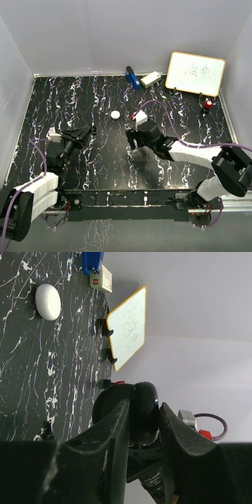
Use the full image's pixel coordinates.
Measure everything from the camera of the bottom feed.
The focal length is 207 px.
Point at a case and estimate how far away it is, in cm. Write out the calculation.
Location: (47, 301)
Endpoints: (47, 284), (47, 320)
Span in pixels = 320 - 284 = 36 px
Physical span ≈ 4.9 cm
Distance = focal length × physical span / span in pixels = 207 × 4.9 / 36 = 28.2 cm
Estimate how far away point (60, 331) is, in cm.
36.6
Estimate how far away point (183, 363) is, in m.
0.965
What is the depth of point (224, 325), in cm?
91.0
